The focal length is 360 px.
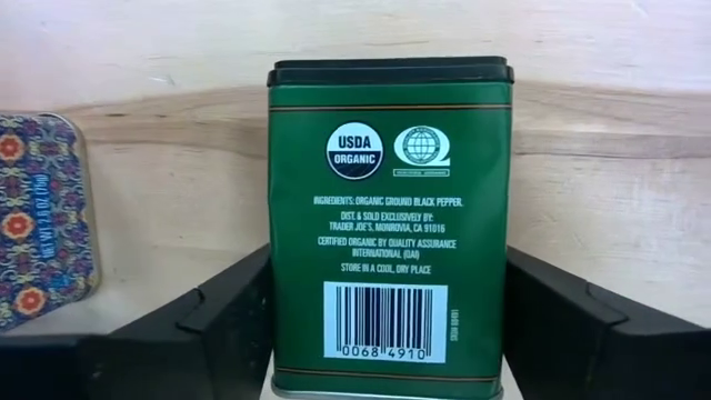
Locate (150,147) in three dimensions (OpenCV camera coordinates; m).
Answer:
(-0.071, -0.019, 0.127)

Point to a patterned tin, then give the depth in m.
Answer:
(32, 222), 0.107 m

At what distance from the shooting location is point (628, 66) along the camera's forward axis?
108mm

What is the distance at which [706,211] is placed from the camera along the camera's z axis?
109mm

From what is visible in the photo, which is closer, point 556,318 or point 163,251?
point 556,318

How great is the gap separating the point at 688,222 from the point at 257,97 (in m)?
0.142

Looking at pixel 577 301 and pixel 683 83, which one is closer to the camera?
pixel 577 301

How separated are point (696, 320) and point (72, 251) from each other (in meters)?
0.202

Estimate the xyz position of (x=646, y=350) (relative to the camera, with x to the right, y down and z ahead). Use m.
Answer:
(0.042, 0.022, 0.051)

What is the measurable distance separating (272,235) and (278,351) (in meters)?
0.028

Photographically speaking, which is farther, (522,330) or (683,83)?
(683,83)

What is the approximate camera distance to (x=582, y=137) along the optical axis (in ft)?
0.365

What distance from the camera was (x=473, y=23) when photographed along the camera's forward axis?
0.367ft

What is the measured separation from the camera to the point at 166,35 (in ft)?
0.403

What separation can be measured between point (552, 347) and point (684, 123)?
0.287 feet

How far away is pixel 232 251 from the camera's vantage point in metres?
0.127

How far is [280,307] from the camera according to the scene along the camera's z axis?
8.5cm

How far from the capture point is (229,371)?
0.068m
